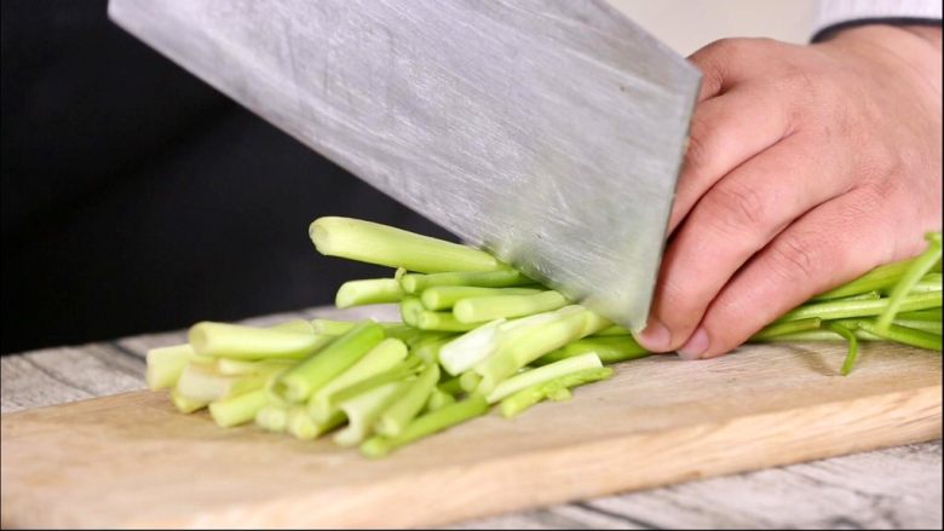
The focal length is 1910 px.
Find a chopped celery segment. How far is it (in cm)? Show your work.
Position in the image: (396, 248)
Edge pixels: (309, 231), (502, 267)
Span in the image = √((502 − 309)² + (267 − 231)²) = 196 px
True span ≈ 4.5 cm
Distance = focal length × true span / span in the image = 1910 × 4.5 / 196 = 43.9 cm
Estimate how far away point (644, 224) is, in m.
0.395
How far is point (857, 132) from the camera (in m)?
0.418
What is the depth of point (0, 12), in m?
0.548
